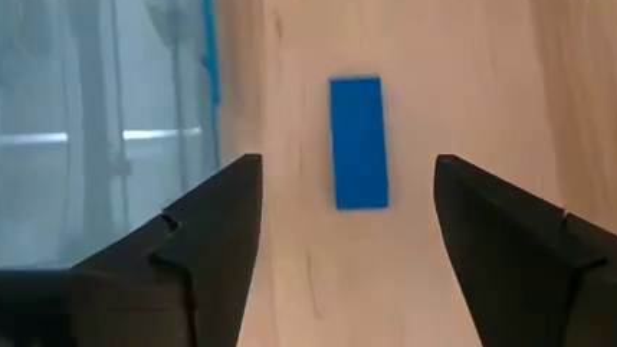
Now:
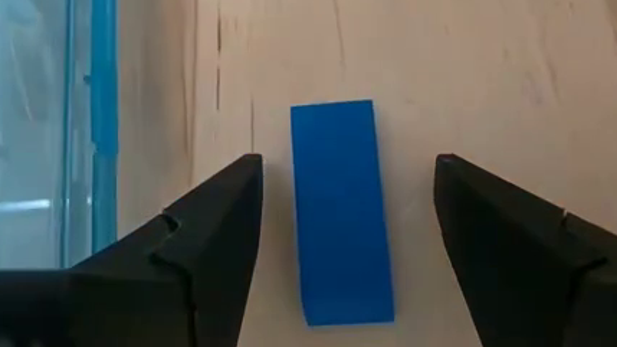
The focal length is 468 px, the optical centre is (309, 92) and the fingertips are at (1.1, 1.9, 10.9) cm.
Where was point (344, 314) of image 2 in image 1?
[360, 201]
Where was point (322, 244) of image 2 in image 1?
[348, 162]
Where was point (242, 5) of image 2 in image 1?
[292, 5]
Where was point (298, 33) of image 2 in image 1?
[331, 27]
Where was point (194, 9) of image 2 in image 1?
[260, 8]
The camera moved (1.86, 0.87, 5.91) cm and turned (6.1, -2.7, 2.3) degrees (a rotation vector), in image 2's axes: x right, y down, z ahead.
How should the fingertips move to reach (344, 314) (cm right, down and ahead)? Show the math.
Match in image 1: (360, 201)
Lens distortion: small
With the camera's turn undone = (360, 201) rotated by (-6.1, 2.7, -2.3) degrees = (390, 253)
Parallax in y = 253 - 314 = -61 px
Pixels from centre = 253 - 92 = 161 px
Depth = (focal length * move down - pixels from centre * move ahead) / parallax = (468 * 0.87 - 161 * 5.91) / (-61) = (407.16 - 951.51) / (-61) = -544.35 / (-61) = 8.9 cm
Right of the camera = (x - centre x) * depth / focal length = (344 - 309) * 8.9 / 468 = 0.7 cm
Down from the camera = (y - centre y) * depth / focal length = (314 - 92) * 8.9 / 468 = 4.2 cm
From the fingertips = (right, down, depth) - fingertips = (0.7, 4.2, 8.9) - (1.1, 1.9, 10.9) = (-0.4, 2.3, -2.0) cm
Between the fingers? maybe
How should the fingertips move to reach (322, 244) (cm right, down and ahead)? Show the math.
Match in image 1: (348, 162)
Lens distortion: small
With the camera's turn undone = (348, 162) rotated by (-6.1, 2.7, -2.3) degrees = (375, 212)
Parallax in x = 375 - 322 = 53 px
Pixels from centre = 375 - 309 = 66 px
Depth = (focal length * move right - pixels from centre * move ahead) / parallax = (468 * 1.86 - 66 * 5.91) / 53 = (870.48 - 390.06) / 53 = 480.42 / 53 = 9.1 cm
Right of the camera = (x - centre x) * depth / focal length = (322 - 309) * 9.1 / 468 = 0.3 cm
Down from the camera = (y - centre y) * depth / focal length = (244 - 92) * 9.1 / 468 = 3.0 cm
From the fingertips = (right, down, depth) - fingertips = (0.3, 3.0, 9.1) - (1.1, 1.9, 10.9) = (-0.8, 1.1, -1.8) cm
Between the fingers? yes
